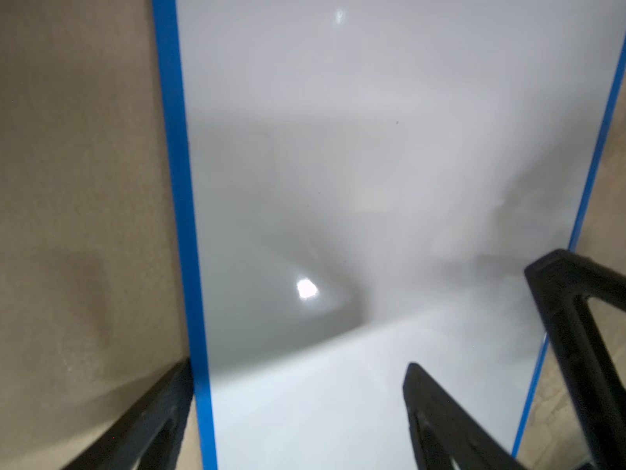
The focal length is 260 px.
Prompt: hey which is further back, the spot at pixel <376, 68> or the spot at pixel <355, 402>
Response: The spot at pixel <355, 402>

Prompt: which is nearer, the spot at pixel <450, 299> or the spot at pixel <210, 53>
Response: The spot at pixel <210, 53>

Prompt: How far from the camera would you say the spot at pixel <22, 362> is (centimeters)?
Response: 6.9 centimeters

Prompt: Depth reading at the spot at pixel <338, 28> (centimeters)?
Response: 7.6 centimeters

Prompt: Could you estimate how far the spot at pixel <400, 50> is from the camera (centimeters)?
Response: 8.6 centimeters

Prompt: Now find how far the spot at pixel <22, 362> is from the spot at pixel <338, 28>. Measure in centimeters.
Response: 12.5 centimeters

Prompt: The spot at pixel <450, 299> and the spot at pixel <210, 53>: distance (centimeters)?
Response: 13.3 centimeters

